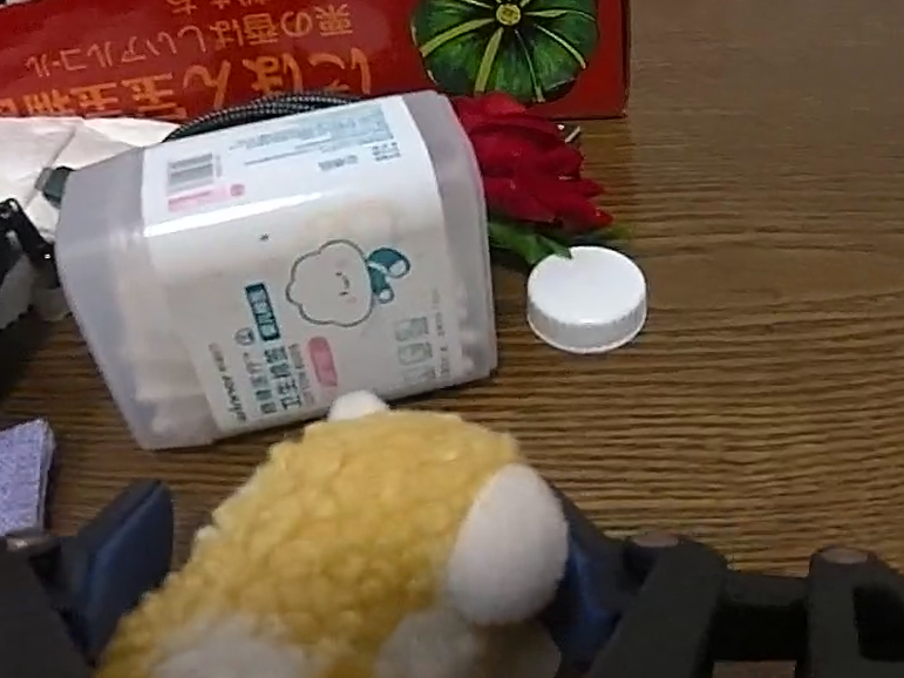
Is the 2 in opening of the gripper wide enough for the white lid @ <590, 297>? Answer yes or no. Yes
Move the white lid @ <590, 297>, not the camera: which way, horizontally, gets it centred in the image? Left
